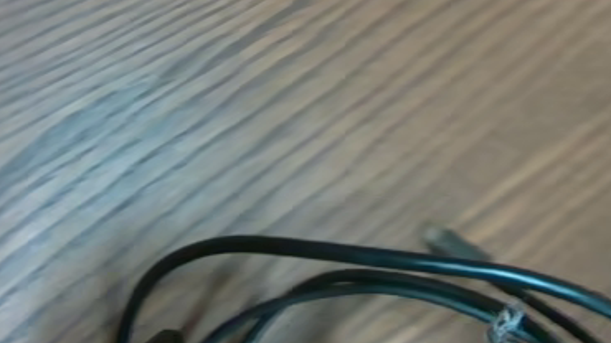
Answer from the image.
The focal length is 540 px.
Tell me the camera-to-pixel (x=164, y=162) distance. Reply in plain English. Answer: From the lens, pixel (x=164, y=162) is about 20.5 cm away.
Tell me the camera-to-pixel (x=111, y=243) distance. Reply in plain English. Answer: From the lens, pixel (x=111, y=243) is about 19.6 cm away.
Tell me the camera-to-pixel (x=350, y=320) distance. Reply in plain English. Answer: From the lens, pixel (x=350, y=320) is about 21.5 cm away.
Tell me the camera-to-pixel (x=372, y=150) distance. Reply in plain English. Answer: From the lens, pixel (x=372, y=150) is about 22.8 cm away.
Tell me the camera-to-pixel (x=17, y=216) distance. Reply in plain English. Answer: From the lens, pixel (x=17, y=216) is about 19.0 cm away.
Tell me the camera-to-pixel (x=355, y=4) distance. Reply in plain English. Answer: From the lens, pixel (x=355, y=4) is about 23.7 cm away.
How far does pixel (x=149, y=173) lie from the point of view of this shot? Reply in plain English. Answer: Pixel (x=149, y=173) has a depth from the camera of 20.3 cm.
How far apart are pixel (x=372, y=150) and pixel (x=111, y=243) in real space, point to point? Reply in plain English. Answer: Pixel (x=372, y=150) and pixel (x=111, y=243) sit about 10.8 cm from each other.
